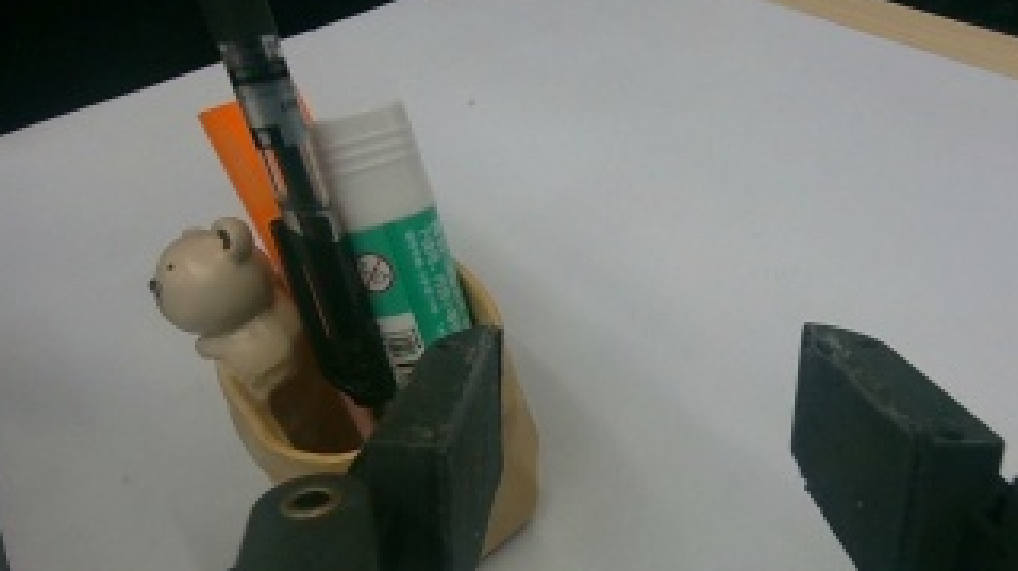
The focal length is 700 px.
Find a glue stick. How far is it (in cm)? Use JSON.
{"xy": [371, 167], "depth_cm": 15.9}
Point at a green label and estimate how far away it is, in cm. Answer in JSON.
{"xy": [403, 266], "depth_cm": 16.5}
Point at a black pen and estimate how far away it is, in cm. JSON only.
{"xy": [314, 259], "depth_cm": 15.5}
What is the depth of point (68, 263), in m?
0.329
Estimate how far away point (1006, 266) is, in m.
0.278
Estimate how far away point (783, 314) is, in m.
0.269
